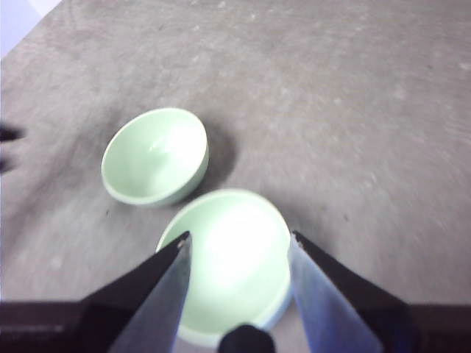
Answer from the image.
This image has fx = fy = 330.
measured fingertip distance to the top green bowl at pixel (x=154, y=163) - 13 inches
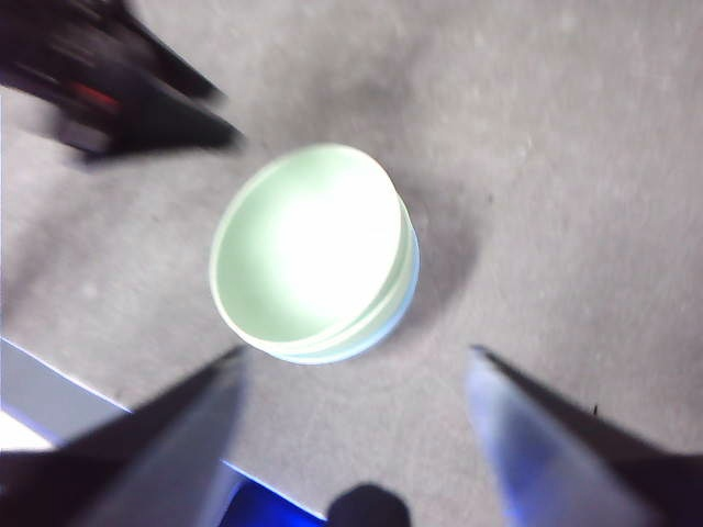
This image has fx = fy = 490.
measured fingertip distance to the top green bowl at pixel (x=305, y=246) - 8 inches
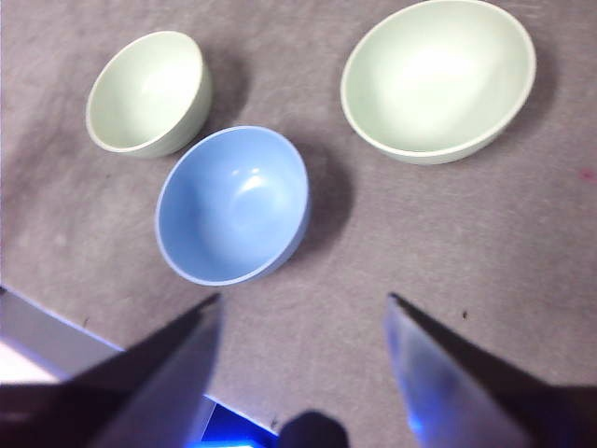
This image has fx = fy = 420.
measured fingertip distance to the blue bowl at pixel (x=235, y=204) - 11 inches
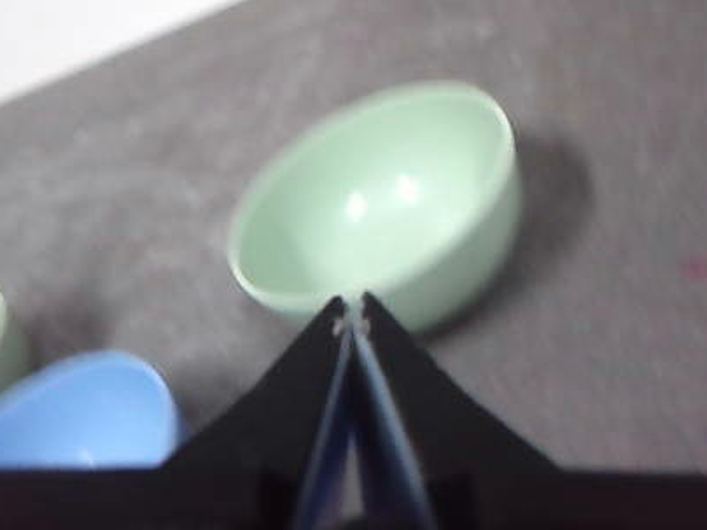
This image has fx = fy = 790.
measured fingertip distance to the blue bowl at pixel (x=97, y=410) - 10 inches
